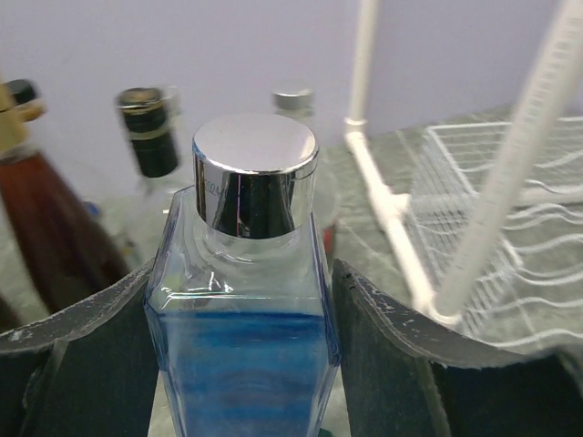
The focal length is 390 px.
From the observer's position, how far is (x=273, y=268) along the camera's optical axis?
11.1cm

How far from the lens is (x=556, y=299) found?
452 millimetres

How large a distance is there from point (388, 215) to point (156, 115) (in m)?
0.36

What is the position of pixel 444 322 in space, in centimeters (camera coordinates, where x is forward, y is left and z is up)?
(38.0, -14.5, -9.9)

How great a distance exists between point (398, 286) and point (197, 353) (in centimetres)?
39.4

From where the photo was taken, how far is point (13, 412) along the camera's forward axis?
0.05 m

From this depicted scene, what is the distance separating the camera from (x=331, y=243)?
40.6cm

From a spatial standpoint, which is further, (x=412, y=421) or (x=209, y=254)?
(x=209, y=254)

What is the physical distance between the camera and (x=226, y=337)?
0.10 metres

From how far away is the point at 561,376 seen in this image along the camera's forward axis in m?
0.04

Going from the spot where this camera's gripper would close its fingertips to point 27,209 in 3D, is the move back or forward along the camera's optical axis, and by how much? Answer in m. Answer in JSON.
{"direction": "forward", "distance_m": 0.098}

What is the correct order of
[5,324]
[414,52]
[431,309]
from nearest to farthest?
[5,324] < [431,309] < [414,52]

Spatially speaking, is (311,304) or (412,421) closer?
(412,421)

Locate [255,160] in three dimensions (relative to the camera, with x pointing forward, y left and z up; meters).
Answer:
(0.097, 0.009, 0.014)

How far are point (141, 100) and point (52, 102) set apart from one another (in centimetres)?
35.9

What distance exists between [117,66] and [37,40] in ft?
0.30

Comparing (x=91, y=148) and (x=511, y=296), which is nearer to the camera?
(x=511, y=296)

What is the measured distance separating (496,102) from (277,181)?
83.0cm

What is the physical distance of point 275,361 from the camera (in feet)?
0.37

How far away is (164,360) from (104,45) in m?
0.49

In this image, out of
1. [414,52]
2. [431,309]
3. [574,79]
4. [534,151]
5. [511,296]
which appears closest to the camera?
[574,79]

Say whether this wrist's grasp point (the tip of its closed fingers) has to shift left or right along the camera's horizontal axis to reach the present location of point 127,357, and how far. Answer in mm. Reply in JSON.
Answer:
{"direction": "left", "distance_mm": 24}

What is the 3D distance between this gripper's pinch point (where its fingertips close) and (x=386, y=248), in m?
0.39

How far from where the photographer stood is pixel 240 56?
547mm

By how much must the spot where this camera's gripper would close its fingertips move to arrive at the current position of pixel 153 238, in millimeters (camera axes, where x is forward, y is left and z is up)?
(125, 84, 5)

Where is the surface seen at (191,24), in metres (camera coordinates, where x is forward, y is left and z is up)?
(0.498, 0.128, 0.250)

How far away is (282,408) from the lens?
126 millimetres
